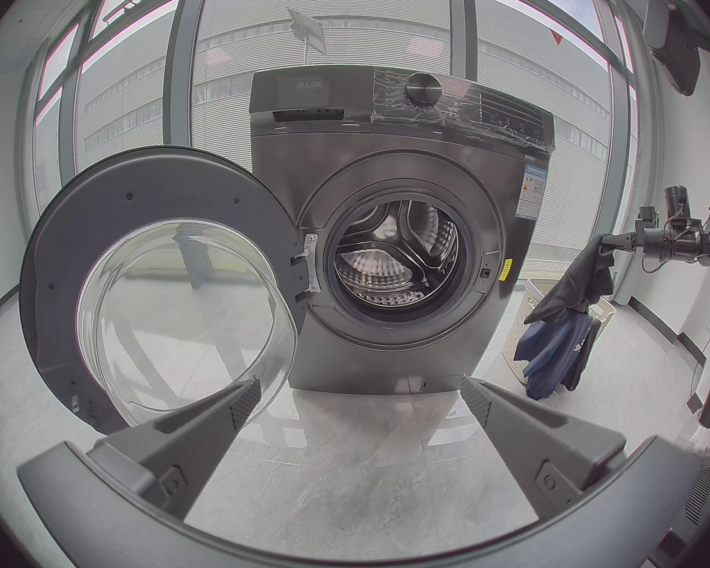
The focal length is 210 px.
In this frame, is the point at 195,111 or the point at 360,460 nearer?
the point at 360,460

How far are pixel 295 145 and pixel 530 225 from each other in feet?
1.663

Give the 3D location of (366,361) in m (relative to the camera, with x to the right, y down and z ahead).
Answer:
(0.032, 0.219, 0.584)

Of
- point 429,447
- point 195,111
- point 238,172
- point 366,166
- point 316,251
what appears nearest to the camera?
point 238,172

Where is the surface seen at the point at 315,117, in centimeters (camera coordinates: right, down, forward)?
(-6.7, -27.9, 29.6)

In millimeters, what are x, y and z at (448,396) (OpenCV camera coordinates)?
(329, 402, 675)

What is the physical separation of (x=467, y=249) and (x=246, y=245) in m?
0.417

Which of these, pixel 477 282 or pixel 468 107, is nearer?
pixel 468 107

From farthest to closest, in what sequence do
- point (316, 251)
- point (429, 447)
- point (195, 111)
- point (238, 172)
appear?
point (195, 111), point (429, 447), point (316, 251), point (238, 172)

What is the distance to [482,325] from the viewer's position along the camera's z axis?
516mm

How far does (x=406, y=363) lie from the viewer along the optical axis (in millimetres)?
585

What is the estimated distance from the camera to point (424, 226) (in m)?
0.695

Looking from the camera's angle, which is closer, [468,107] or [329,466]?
[468,107]

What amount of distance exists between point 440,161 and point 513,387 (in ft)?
2.794

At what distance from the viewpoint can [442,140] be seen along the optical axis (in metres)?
0.310

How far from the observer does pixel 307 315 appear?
1.657 feet

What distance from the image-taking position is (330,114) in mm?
294

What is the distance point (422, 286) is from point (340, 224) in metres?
0.516

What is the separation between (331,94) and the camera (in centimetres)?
27.2

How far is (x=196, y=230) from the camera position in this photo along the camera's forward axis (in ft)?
0.723

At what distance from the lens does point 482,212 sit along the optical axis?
37.9 cm

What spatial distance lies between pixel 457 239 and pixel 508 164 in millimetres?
188

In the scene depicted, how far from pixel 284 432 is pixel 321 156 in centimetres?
72.1
